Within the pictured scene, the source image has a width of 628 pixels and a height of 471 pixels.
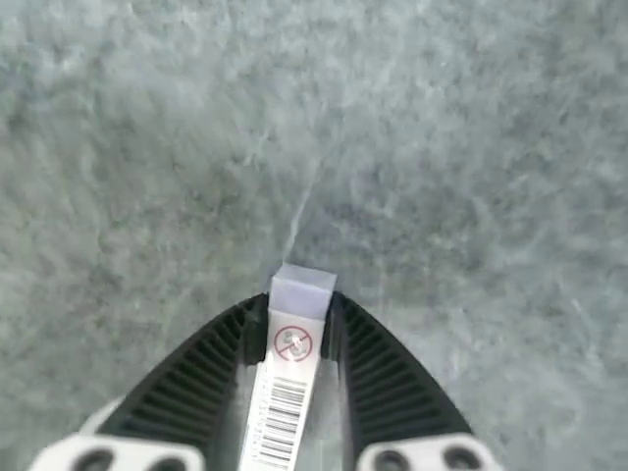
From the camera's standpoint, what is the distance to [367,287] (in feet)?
0.416

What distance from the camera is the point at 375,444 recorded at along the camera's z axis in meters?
0.081

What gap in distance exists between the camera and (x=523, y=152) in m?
0.115

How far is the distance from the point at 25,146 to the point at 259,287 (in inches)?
2.96

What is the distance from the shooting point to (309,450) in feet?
0.457

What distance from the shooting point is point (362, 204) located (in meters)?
0.121

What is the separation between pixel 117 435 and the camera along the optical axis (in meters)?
0.078

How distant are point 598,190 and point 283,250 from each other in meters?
0.085

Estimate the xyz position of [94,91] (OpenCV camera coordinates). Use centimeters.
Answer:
(-6.0, -3.8, 11.8)

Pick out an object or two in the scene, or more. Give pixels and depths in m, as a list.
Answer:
- barcode (281, 420): 0.128 m

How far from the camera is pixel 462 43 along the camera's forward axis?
11.0 cm

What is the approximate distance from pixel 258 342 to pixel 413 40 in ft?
0.284

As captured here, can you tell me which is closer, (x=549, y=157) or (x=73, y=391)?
(x=549, y=157)

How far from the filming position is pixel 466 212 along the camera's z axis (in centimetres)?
12.0

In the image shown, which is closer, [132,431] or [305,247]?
[132,431]

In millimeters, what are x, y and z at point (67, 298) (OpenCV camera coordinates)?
(-76, 19, 133)
